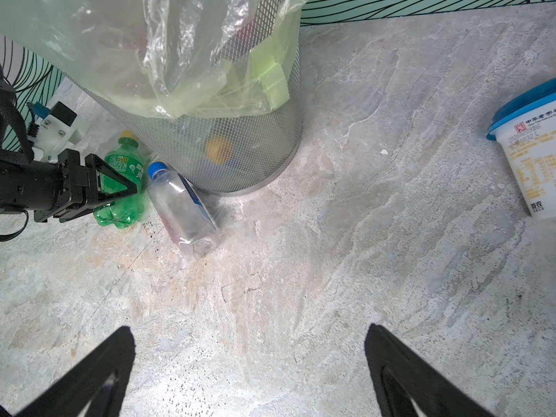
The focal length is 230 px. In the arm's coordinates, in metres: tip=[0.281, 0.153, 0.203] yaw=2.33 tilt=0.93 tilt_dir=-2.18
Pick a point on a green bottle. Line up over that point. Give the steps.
Green bottle: at (119, 213)
Going straight down, the gripper lands at: (292, 328)
Error right in the image ≈ -0.240 m
Error up in the image ≈ 0.148 m
Image right, in the arm's axes = (cos(yaw), sin(yaw)) = (cos(2.33), sin(2.33)) = (-0.688, 0.725)
Image up, in the arm's axes = (-sin(yaw), cos(yaw)) = (-0.725, -0.688)
Move = error right × image right + error up × image up = -0.240 × (-0.688, 0.725) + 0.148 × (-0.725, -0.688) = (0.058, -0.276) m
Goal = tip + move = (0.281, 0.153) + (0.058, -0.276) = (0.339, -0.123) m
Length of the move = √(0.058² + (-0.276)²) = 0.282 m
Lined up already (within 0.02 m)? 0.282 ≥ 0.02, so no
